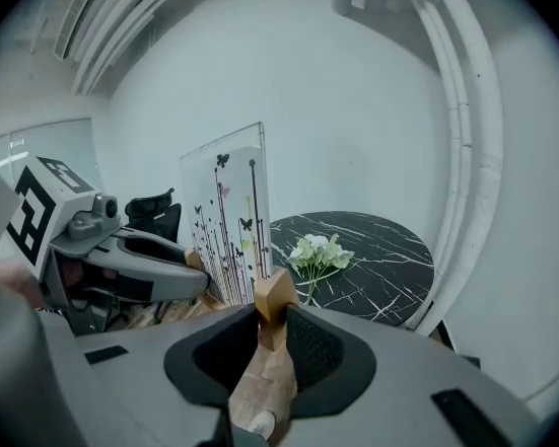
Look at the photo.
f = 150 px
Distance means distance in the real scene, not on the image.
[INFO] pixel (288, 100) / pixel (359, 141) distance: 47.3cm
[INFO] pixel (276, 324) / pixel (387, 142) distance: 99.9cm
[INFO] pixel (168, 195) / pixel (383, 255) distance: 129.8cm
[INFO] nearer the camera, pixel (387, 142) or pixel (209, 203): pixel (209, 203)
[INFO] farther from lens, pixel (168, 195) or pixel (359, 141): pixel (168, 195)
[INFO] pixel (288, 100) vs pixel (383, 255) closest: pixel (383, 255)
